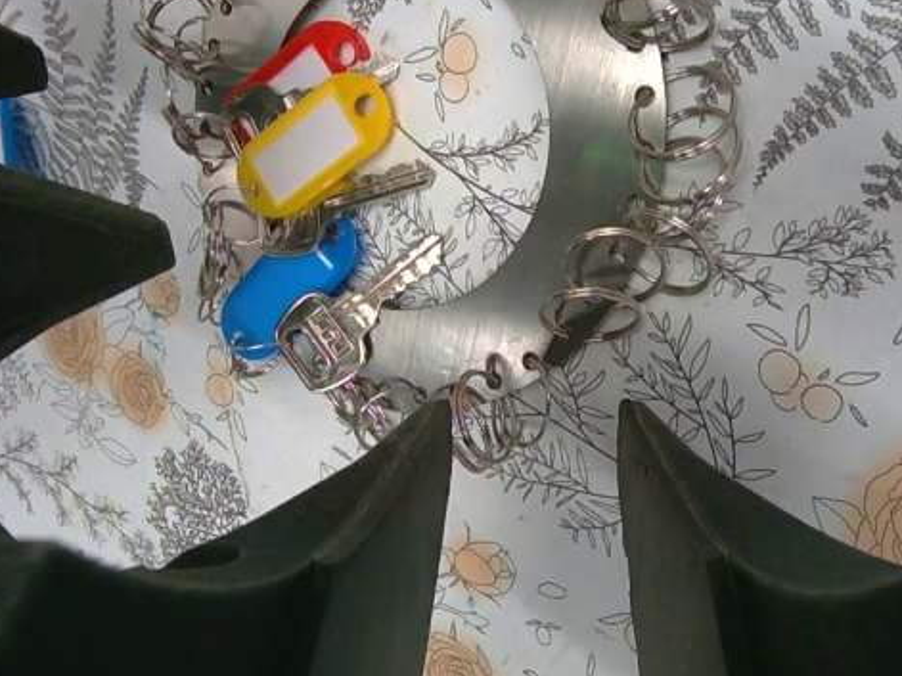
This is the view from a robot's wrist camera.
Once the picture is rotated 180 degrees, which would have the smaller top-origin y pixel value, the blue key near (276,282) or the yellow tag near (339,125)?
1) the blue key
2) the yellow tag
1
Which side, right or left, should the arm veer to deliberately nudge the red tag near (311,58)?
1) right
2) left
2
